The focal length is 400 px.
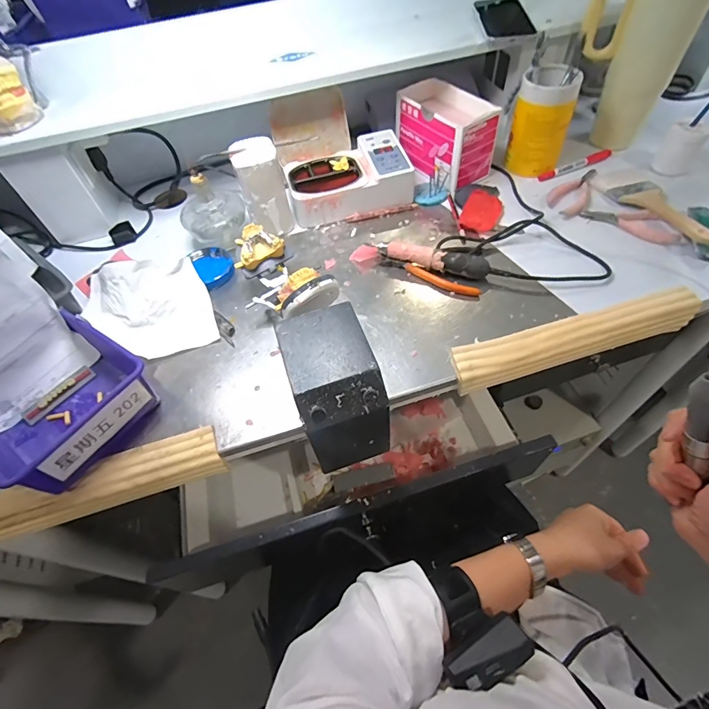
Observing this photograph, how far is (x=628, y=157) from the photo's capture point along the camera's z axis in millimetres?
662

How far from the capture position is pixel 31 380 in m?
0.471

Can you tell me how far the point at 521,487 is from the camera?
1.122 metres

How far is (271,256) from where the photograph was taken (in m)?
0.527

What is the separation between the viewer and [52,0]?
560 millimetres

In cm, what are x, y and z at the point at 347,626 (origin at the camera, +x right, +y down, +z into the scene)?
(-0.6, 22.6, 33.2)

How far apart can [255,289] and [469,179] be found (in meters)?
0.390

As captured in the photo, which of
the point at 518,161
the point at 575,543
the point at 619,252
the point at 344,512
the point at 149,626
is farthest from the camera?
the point at 149,626

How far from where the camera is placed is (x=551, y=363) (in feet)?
1.533

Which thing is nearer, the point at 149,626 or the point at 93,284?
the point at 93,284

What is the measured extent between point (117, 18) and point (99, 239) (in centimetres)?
32.5

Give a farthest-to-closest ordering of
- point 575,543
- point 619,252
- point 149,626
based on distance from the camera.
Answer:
point 149,626 > point 619,252 > point 575,543

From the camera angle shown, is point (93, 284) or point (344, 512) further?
point (93, 284)

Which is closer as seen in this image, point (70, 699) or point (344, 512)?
point (344, 512)

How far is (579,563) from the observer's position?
1.252ft

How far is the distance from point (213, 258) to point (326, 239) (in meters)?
0.169

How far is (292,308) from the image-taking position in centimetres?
42.2

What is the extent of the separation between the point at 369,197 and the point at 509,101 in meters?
0.296

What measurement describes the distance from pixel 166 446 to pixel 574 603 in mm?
493

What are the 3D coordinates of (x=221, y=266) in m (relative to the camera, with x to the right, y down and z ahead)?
(-0.193, -0.127, 0.579)

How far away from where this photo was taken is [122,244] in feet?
2.050

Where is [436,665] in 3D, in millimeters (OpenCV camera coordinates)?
(67, 255, 327)

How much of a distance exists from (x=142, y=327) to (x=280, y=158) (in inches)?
13.70
